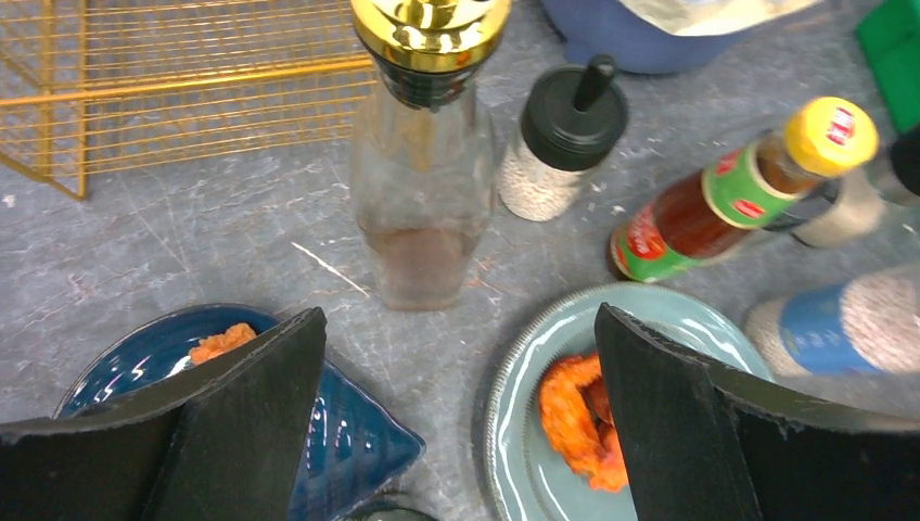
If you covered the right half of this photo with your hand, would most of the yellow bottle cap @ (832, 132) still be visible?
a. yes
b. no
b
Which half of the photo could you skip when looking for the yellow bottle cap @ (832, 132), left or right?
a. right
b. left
b
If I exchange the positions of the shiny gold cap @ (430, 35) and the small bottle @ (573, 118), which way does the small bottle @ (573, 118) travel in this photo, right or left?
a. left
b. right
a
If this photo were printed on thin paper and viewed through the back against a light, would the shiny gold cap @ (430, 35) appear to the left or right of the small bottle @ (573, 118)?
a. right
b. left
a
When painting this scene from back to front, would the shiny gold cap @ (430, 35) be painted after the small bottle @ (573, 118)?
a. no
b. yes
b
